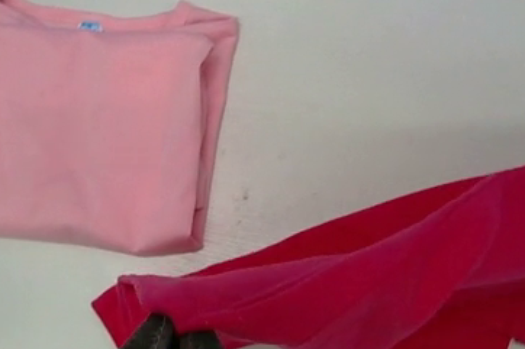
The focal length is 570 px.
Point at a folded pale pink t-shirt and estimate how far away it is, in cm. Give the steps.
Pixel: (71, 131)
Opposite edges: (58, 243), (90, 13)
Span in pixels = √((90 - 58)² + (243 - 13)²) = 232 px
Real span ≈ 21.5 cm
Depth = focal length × real span / span in pixels = 570 × 21.5 / 232 = 52.8 cm
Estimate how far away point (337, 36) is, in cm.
49.8
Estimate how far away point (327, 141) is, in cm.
48.6
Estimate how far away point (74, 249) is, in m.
0.498
